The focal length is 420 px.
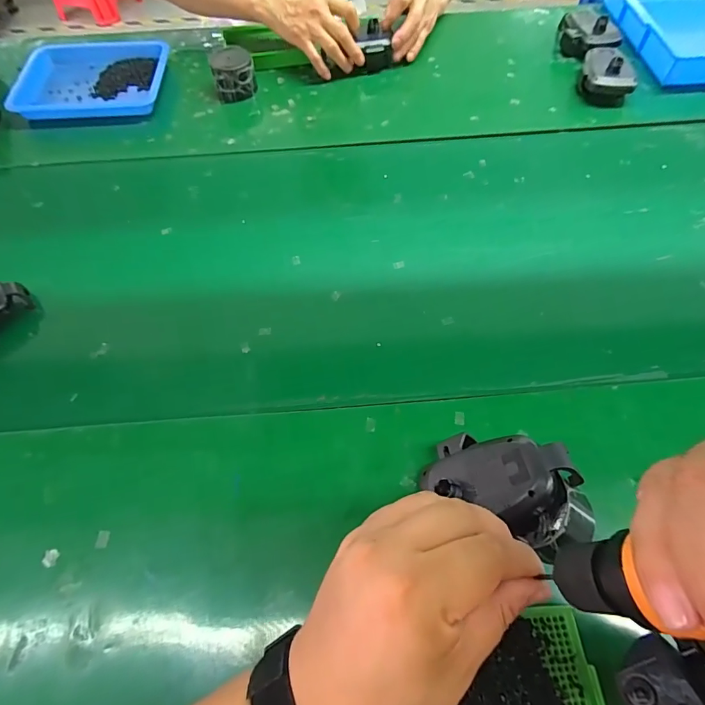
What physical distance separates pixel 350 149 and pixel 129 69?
0.41 meters

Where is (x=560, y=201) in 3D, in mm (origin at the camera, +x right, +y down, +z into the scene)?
(262, -191, 523)

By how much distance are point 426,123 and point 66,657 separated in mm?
703

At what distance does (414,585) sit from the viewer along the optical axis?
0.17 meters

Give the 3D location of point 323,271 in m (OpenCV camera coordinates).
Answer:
(-0.034, -0.094, 0.482)

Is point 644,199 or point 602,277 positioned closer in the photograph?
point 602,277

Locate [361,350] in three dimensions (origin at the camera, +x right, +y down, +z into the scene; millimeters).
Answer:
(9, -2, 429)

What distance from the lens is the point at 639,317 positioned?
1.427ft

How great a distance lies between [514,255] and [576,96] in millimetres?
345

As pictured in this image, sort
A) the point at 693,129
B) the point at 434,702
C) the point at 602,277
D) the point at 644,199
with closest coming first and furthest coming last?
1. the point at 434,702
2. the point at 602,277
3. the point at 644,199
4. the point at 693,129

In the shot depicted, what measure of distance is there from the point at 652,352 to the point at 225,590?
447 mm

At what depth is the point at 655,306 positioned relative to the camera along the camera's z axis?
43.9 centimetres

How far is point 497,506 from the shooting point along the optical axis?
28.6cm

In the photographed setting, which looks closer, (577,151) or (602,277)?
(602,277)

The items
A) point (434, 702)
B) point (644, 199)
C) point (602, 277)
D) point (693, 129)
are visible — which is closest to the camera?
point (434, 702)

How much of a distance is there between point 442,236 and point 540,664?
412mm

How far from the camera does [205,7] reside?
0.67 m

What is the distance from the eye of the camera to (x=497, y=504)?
0.939 feet

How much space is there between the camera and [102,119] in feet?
2.07

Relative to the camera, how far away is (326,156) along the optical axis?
0.57 m

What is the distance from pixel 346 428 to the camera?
377mm

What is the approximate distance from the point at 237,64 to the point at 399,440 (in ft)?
1.97

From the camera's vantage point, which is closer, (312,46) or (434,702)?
(434,702)
